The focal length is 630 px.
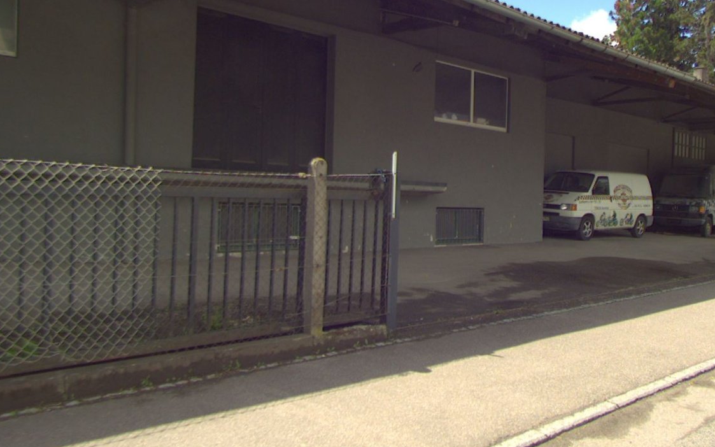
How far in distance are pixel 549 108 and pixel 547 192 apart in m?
2.94

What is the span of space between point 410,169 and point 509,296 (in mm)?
5138

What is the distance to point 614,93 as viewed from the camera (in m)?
20.5

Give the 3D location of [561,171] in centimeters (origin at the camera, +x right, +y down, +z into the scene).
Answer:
(590, -144, 1767)

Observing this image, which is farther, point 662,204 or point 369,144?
point 662,204

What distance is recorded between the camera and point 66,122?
30.0 ft

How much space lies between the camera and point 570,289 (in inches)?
358

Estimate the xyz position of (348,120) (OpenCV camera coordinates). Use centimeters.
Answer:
(-15, -189, 1205)

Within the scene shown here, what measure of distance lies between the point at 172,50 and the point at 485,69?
7401mm

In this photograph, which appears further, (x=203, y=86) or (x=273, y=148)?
(x=273, y=148)

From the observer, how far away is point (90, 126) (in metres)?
9.34

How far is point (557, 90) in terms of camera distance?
18.5 metres

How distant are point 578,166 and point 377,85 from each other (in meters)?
9.64

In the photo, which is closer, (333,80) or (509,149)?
(333,80)

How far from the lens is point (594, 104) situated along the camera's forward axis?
65.0ft

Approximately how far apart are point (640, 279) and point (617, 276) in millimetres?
421

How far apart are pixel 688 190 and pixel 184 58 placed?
1726 centimetres

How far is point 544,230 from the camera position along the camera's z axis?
1823 cm

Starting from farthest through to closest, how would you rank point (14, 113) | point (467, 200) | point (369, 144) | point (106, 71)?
point (467, 200) → point (369, 144) → point (106, 71) → point (14, 113)

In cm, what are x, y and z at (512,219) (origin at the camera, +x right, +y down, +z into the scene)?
(382, -7, 1521)

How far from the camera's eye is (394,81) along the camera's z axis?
12697 mm

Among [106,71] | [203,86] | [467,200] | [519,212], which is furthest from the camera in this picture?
[519,212]

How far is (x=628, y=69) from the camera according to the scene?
13679 mm
